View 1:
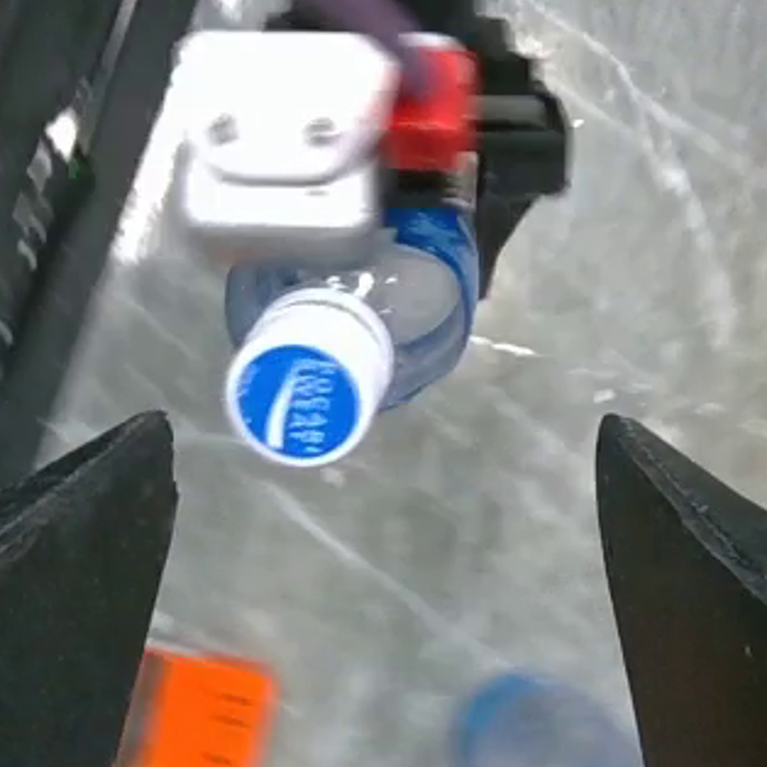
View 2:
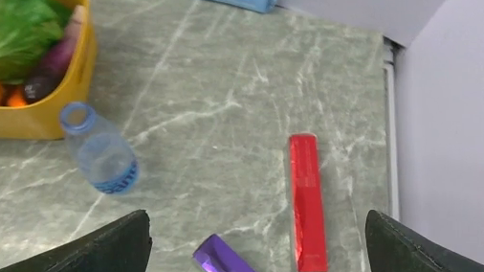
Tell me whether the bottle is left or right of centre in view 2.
left
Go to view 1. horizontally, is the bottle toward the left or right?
right
